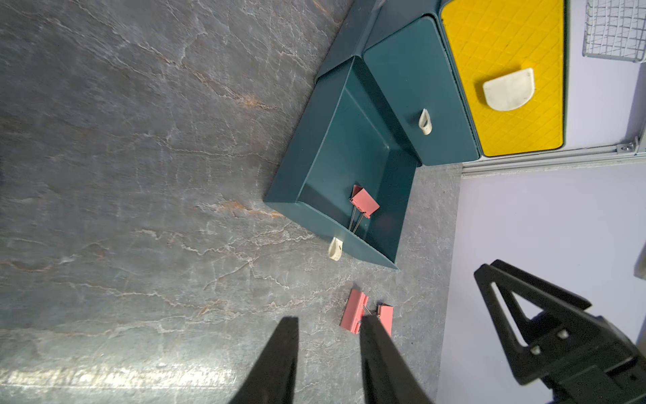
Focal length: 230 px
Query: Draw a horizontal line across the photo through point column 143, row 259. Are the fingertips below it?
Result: yes
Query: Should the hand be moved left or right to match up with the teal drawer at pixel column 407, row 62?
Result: right
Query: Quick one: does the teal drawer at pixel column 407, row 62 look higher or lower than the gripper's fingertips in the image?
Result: higher
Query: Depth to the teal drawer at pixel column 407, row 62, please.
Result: 22.2 centimetres
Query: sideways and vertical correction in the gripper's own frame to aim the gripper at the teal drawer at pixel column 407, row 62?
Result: 8.0 centimetres right, 9.9 centimetres up
